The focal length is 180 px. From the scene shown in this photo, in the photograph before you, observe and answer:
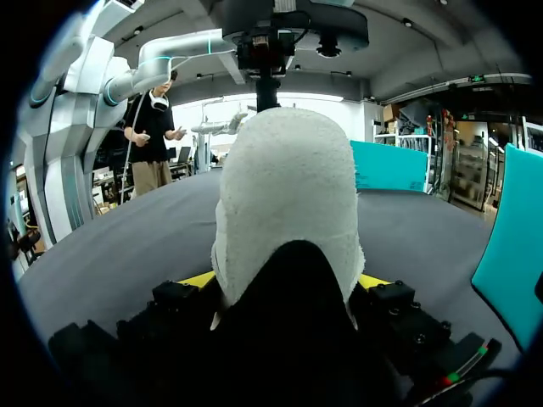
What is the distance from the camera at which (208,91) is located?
4.065m

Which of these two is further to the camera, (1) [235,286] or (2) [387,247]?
(2) [387,247]

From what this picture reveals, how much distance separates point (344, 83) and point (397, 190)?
533.0 cm

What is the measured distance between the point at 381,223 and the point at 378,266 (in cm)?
12.0

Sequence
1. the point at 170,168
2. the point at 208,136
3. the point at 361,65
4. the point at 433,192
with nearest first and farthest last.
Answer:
the point at 170,168, the point at 208,136, the point at 433,192, the point at 361,65

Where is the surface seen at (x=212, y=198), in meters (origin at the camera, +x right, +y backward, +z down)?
(-0.167, -0.389, -0.023)

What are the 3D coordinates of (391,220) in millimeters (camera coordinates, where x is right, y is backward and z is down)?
(178, -260, 19)

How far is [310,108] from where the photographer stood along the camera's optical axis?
4425 mm

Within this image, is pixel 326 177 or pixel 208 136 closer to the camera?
pixel 326 177

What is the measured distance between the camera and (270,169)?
2.59 inches

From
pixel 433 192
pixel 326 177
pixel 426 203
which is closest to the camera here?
pixel 326 177

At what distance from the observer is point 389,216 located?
27.4cm

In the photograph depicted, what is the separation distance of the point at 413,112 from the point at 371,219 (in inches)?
141.70

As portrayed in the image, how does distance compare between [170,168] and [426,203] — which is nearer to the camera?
[426,203]

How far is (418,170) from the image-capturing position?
453 mm

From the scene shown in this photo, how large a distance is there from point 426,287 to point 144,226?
383mm

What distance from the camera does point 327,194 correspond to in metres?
0.067

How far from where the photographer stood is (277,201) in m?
0.066

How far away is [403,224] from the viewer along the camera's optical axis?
0.795 ft

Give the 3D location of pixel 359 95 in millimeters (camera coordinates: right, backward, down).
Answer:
(2231, -4224, -3394)

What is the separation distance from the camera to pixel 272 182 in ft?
0.215

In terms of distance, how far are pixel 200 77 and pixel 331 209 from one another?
5949mm

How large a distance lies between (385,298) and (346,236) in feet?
0.110
